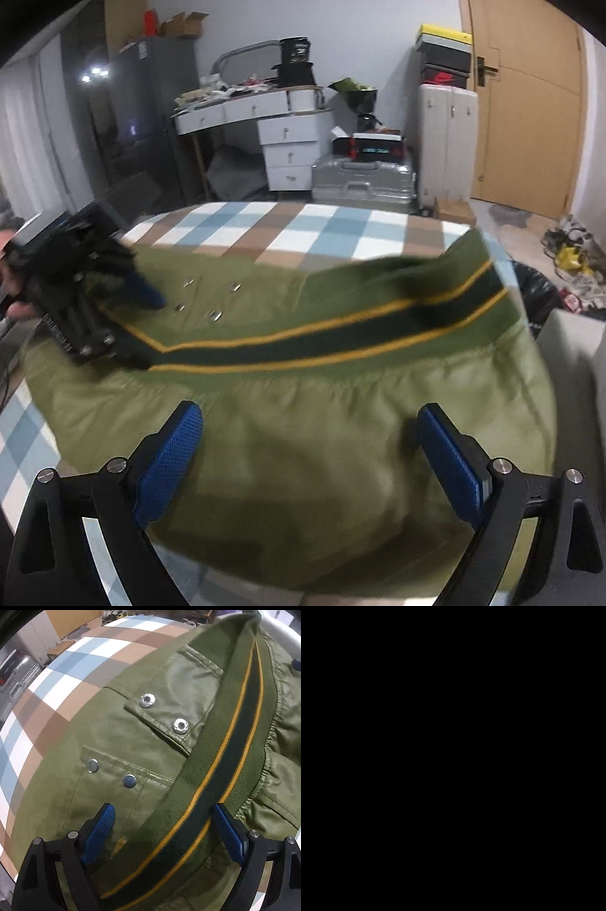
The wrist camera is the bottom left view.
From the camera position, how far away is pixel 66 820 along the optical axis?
4.79 inches

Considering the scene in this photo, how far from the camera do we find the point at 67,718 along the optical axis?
0.179m

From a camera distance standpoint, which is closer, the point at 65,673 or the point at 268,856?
the point at 268,856

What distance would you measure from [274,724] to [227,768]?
0.086m

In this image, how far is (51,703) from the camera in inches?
7.59

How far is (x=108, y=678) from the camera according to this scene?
191 millimetres

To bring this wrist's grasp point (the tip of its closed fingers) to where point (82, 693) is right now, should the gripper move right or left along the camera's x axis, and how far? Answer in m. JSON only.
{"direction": "left", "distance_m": 0.119}

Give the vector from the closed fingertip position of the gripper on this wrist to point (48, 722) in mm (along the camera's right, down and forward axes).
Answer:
(-177, -102, 54)

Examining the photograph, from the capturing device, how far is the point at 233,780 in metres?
0.107

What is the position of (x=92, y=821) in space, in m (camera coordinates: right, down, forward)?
(-0.041, 0.041, 0.087)

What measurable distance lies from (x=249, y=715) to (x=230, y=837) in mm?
117

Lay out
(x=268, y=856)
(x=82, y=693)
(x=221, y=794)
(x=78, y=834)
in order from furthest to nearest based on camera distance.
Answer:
(x=82, y=693) > (x=221, y=794) > (x=78, y=834) > (x=268, y=856)

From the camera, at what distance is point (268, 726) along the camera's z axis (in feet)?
0.371

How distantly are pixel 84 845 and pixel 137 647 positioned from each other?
0.299 meters

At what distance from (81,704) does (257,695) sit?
0.232 m

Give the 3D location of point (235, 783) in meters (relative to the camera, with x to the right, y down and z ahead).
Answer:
(0.072, 0.019, 0.107)

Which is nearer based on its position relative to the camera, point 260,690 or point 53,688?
point 260,690

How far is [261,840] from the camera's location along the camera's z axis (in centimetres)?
5.3

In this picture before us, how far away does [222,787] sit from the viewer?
0.353 ft

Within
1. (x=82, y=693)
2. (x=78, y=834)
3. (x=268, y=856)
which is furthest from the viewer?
(x=82, y=693)

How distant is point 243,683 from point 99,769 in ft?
0.588

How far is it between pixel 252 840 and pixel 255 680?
175mm

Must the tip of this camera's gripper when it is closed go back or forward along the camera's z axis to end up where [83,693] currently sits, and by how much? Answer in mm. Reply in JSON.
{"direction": "forward", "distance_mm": 60}

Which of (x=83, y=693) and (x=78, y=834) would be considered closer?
(x=78, y=834)

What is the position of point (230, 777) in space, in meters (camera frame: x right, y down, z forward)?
(0.068, 0.014, 0.108)

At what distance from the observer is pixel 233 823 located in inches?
3.00

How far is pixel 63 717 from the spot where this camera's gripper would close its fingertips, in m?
0.186
